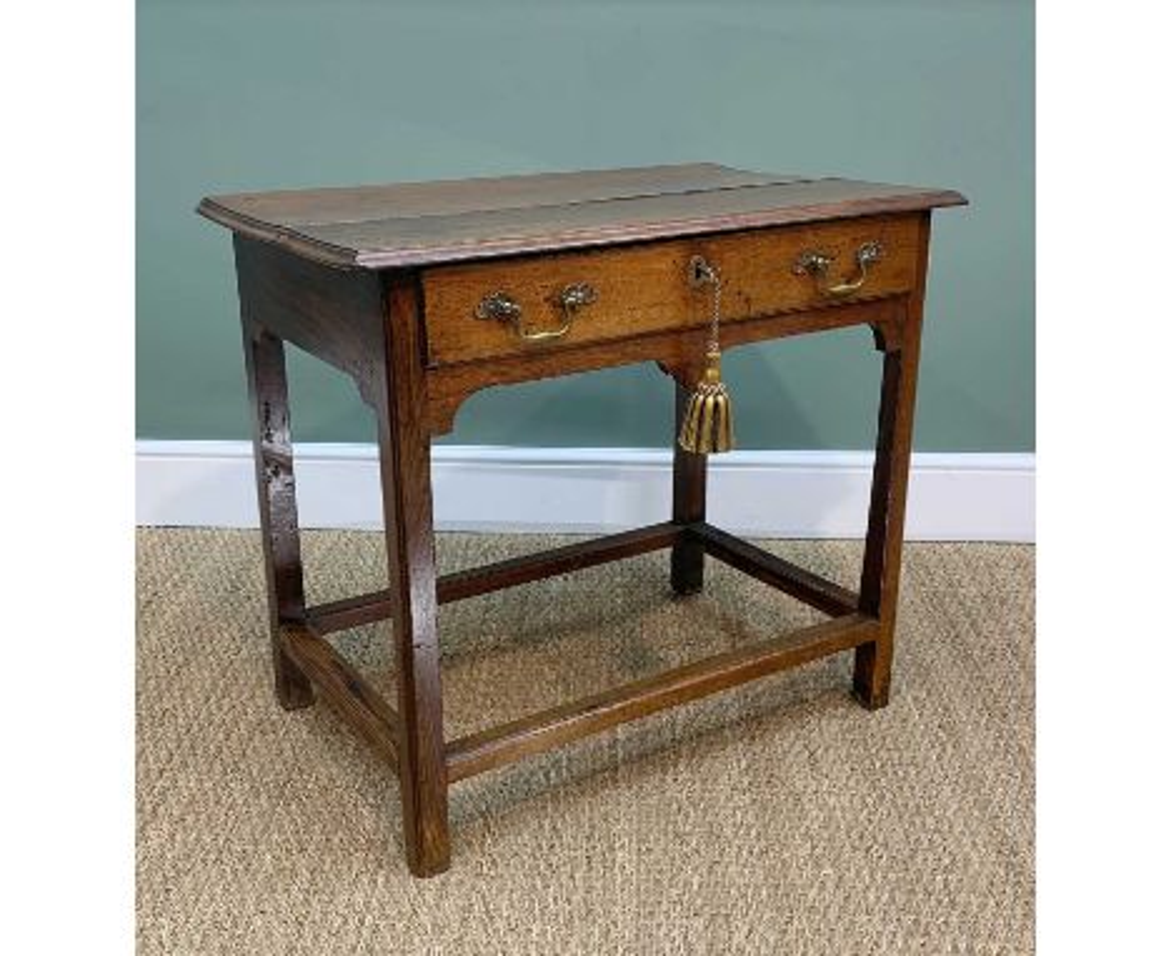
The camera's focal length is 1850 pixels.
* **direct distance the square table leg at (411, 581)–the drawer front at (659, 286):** 0.45 meters
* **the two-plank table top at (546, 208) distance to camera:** 2.27 meters
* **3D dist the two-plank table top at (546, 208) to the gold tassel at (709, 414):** 0.32 meters
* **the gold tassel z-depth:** 2.24 meters
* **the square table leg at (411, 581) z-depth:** 2.14 meters
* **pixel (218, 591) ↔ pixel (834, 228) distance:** 1.23 meters
